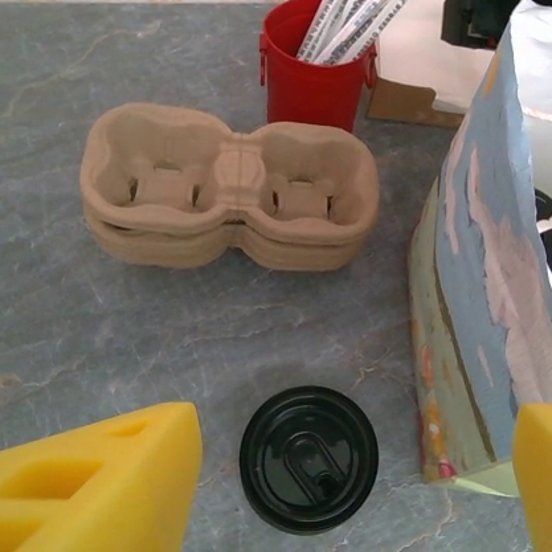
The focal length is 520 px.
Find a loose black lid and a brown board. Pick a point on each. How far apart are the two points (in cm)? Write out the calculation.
Loose black lid: pixel (309, 458), depth ≈ 34.5 cm
Brown board: pixel (399, 102), depth ≈ 54.0 cm
Difference across the image ≈ 29.7 cm
Depth difference = 54.0 − 34.5 = 19.5 cm
Distance = √(difference across the image² + depth difference²) = √(29.7² + 19.5²) = 35.5 cm
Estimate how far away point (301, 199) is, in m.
0.43
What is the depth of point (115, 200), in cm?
37.0
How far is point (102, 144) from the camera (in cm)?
36.3
